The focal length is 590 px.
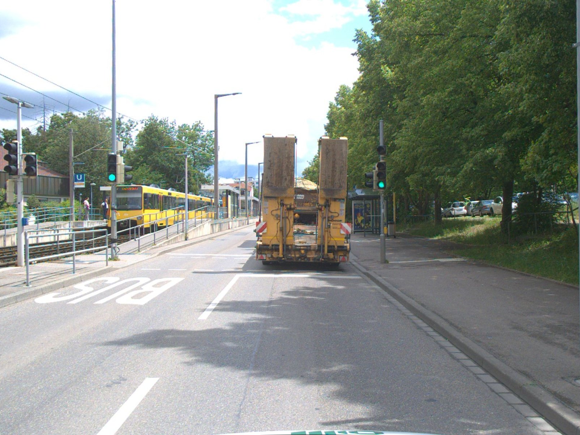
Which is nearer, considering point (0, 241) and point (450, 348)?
point (450, 348)

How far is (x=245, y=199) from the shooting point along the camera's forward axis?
7152 centimetres

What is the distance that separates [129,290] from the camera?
11372 millimetres

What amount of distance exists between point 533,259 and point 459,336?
8.55m

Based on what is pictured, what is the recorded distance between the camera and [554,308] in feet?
28.2

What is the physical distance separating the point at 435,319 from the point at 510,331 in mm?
1225

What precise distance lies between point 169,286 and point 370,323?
209 inches

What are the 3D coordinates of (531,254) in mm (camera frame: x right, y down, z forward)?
(7166, 1044, 17184)

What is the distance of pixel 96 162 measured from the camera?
5596 cm

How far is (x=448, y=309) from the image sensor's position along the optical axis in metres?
8.81

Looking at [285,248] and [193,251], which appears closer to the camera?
[285,248]

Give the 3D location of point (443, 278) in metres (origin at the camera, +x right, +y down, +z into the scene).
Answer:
(3.38, 1.29, 12.79)

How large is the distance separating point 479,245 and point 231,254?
8.98 m

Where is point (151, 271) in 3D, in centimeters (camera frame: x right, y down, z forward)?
(-355, 132, 1516)

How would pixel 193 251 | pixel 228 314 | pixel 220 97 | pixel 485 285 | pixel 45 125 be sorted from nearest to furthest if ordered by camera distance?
pixel 228 314, pixel 485 285, pixel 193 251, pixel 220 97, pixel 45 125

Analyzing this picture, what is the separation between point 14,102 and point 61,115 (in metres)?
56.7

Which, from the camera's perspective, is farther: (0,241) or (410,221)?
(410,221)

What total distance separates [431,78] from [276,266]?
7417 millimetres

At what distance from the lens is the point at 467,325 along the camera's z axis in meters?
7.68

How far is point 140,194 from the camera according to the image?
43774 millimetres

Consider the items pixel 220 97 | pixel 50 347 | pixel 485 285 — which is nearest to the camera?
pixel 50 347

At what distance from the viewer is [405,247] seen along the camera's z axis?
76.8 feet

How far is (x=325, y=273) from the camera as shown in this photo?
1516cm
